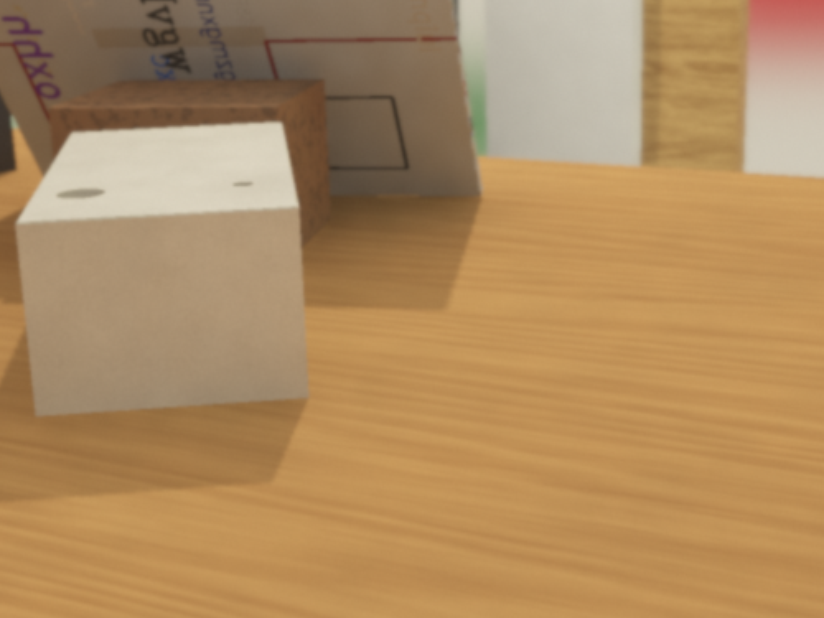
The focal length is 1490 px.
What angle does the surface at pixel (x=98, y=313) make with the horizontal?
90 degrees.
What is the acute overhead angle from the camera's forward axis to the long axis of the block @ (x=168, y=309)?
6 degrees.
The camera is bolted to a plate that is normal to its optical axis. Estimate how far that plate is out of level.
73 degrees.
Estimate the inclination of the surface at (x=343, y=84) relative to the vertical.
38 degrees.
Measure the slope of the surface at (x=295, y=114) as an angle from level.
90 degrees.
